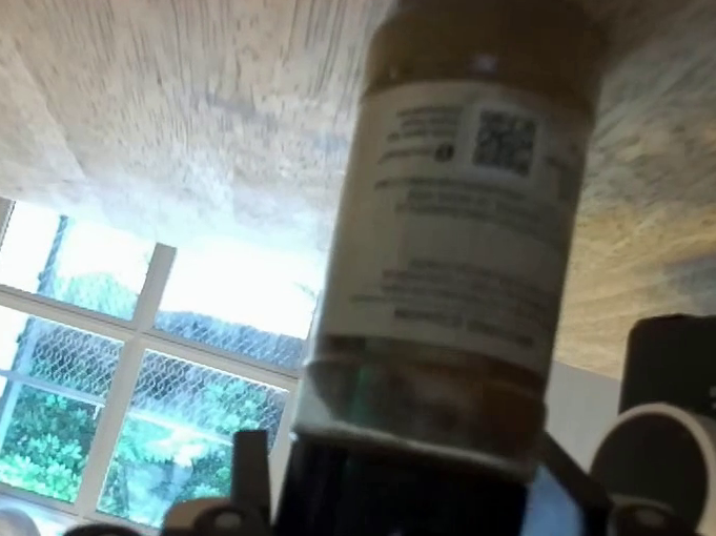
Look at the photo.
width across the label = 4.1 centimetres
depth at the label = 12.9 centimetres
depth at the bottle = 12.6 centimetres
